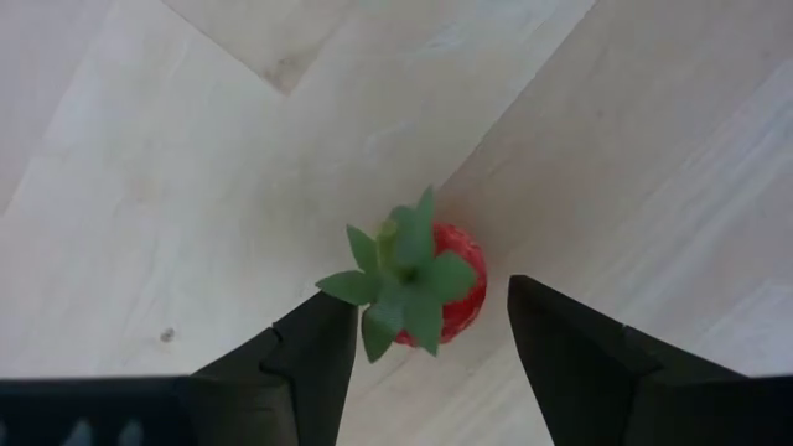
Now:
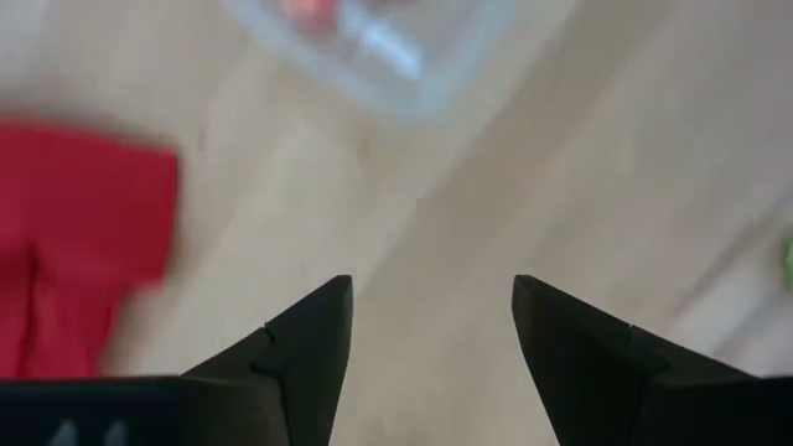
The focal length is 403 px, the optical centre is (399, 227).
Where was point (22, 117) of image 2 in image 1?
out of view
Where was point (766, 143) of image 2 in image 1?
out of view
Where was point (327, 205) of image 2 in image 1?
[201, 198]
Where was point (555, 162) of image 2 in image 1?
[737, 116]
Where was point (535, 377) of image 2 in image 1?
on the gripper
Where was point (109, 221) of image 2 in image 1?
out of view
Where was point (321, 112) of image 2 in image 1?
out of view
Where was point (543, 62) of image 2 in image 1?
out of view
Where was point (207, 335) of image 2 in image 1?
out of view
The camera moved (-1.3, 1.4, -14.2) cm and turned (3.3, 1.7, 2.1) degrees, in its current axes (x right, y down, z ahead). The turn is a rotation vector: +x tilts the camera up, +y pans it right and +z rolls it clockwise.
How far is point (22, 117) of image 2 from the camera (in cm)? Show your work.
Same point in image 1: out of view, so can't triangulate
Depth by eye ~ 23.2 cm
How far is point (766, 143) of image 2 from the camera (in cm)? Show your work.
Same point in image 1: out of view, so can't triangulate
Depth by eye ~ 25.2 cm
